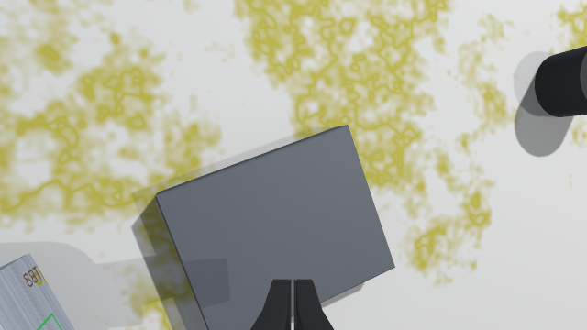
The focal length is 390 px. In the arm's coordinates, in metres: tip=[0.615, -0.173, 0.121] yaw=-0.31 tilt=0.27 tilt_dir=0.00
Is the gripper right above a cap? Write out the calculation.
Cap: at (563, 83)
Spot straight below the gripper: (270, 272)
Error right in the picture ≈ 0.180 m
Error up in the picture ≈ 0.102 m
Picture right, in the arm's axes = (cos(yaw), sin(yaw)) = (cos(-0.31), sin(-0.31)) = (0.952, -0.305)
Picture up, in the arm's axes = (-sin(yaw), cos(yaw)) = (0.305, 0.952)
Move = error right × picture right + error up × picture up = 0.180 × (0.952, -0.305) + 0.102 × (0.305, 0.952) = (0.202, 0.042) m
New position = tip + move = (0.615, -0.173) + (0.202, 0.042) = (0.817, -0.131) m
Length of the move = √(0.202² + 0.042²) = 0.206 m
Lined up (within 0.02 m)? 0.206 ≥ 0.02, so no
